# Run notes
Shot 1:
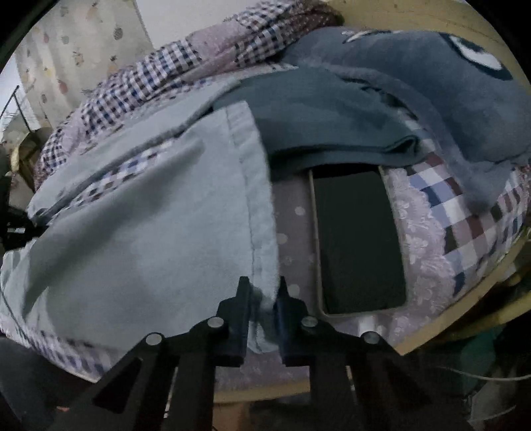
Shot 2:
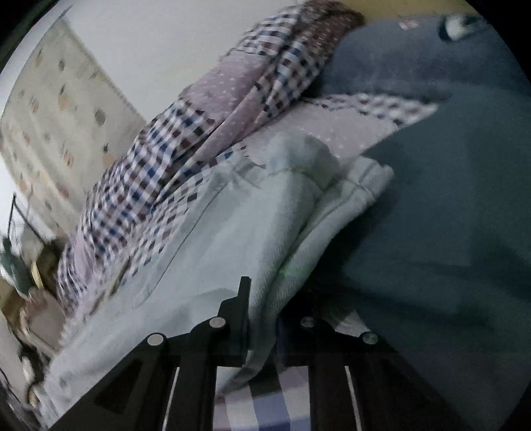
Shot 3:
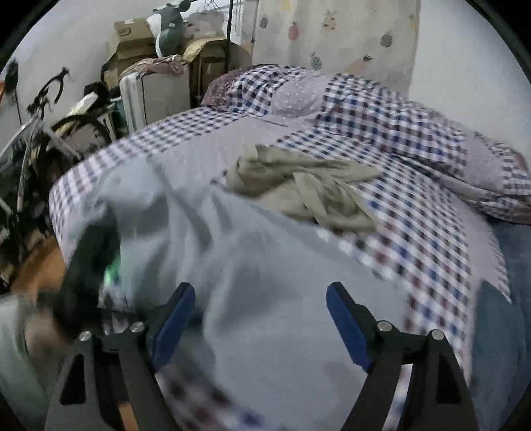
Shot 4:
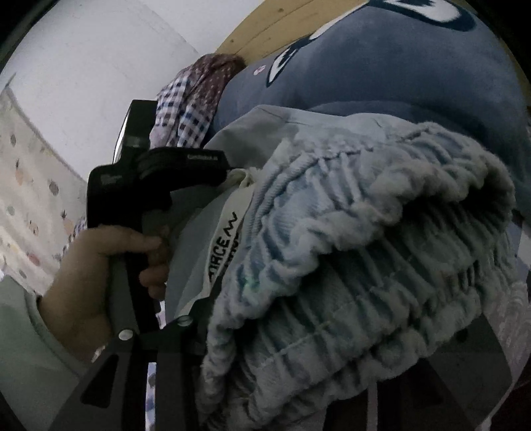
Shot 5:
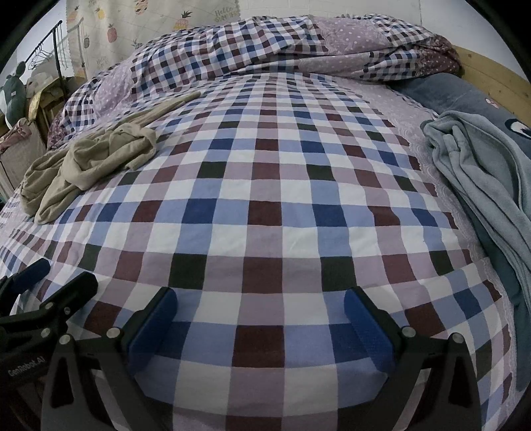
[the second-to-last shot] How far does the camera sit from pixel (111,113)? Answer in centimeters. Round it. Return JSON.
{"estimate_cm": 81}
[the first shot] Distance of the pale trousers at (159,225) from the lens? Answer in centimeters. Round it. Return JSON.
{"estimate_cm": 17}
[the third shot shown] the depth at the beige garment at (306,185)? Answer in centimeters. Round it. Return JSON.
{"estimate_cm": 40}
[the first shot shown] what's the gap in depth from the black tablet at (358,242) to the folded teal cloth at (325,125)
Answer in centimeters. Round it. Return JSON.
{"estimate_cm": 3}
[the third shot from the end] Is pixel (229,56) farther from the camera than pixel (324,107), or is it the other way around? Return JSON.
{"estimate": "pixel (229,56)"}
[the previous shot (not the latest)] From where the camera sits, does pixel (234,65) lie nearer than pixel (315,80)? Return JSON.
{"estimate": false}
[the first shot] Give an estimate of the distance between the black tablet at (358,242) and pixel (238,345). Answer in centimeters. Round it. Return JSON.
{"estimate_cm": 12}
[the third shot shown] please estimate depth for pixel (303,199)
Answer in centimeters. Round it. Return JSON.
{"estimate_cm": 39}
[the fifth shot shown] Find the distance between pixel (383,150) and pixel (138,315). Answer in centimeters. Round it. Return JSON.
{"estimate_cm": 28}
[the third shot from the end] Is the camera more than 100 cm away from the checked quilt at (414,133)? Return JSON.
{"estimate": false}
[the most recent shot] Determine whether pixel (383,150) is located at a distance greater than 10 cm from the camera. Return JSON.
{"estimate": true}
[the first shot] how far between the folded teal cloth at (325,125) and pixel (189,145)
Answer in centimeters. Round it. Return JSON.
{"estimate_cm": 14}
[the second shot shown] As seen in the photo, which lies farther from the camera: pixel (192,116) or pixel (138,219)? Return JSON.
{"estimate": "pixel (138,219)"}
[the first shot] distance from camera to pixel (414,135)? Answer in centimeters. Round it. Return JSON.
{"estimate_cm": 15}
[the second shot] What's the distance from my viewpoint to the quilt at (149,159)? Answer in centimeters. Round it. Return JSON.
{"estimate_cm": 51}
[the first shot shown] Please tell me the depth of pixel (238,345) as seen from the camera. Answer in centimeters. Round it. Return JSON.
{"estimate_cm": 7}
